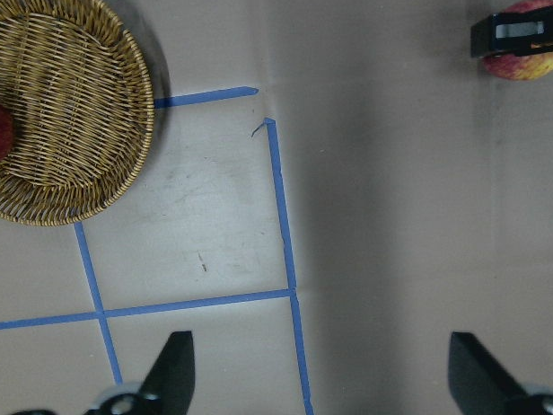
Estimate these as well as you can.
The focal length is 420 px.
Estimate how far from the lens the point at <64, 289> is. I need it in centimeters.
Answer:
51.3 cm
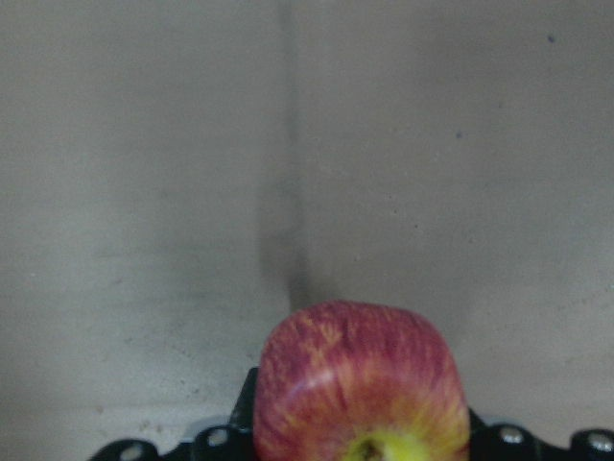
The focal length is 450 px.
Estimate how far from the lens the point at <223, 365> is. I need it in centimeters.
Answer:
17.6 cm
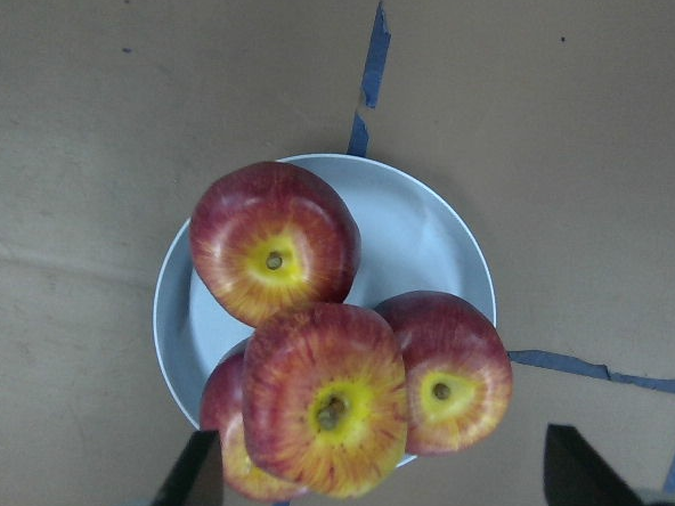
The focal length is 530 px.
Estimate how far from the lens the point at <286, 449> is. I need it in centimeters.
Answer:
17.4 cm
